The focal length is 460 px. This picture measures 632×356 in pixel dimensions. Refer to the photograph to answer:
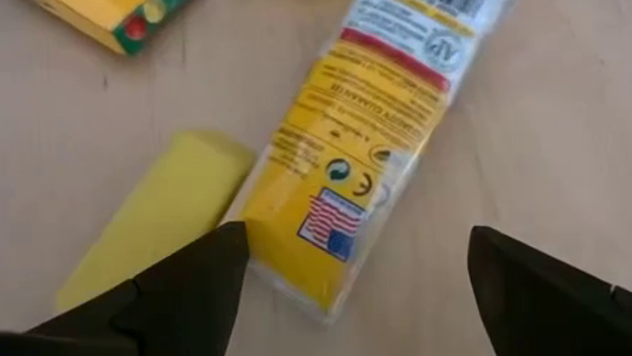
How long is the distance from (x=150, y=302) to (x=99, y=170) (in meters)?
0.076

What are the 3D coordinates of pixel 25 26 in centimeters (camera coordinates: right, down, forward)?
(-9.3, -4.8, 14.4)

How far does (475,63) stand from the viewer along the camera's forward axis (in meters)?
0.153

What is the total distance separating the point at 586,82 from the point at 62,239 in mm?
170

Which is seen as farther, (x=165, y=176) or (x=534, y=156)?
(x=534, y=156)

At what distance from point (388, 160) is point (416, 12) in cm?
4.0

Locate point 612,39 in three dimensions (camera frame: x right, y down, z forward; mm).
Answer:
(105, -49, 162)

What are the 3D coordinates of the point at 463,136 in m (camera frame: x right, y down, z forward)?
(0.046, -0.013, 0.144)

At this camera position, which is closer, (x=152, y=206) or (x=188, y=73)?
(x=152, y=206)

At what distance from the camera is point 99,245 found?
0.116 metres

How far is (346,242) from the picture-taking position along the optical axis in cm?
11.0

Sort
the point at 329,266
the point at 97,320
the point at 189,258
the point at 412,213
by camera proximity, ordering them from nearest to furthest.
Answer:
the point at 97,320 → the point at 189,258 → the point at 329,266 → the point at 412,213

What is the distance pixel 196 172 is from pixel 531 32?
0.124 m

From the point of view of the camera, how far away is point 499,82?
152 mm

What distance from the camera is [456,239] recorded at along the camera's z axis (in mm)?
132

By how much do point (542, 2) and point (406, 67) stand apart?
8.6 centimetres

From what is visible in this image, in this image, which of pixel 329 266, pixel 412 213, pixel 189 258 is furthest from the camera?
pixel 412 213

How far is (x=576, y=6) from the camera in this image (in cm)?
16.6

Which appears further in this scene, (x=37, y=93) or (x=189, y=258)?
(x=37, y=93)

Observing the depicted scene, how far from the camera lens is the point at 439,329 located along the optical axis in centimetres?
12.3

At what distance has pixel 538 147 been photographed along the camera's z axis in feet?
0.474

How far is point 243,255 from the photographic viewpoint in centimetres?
10.6

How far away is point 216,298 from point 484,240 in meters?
0.056
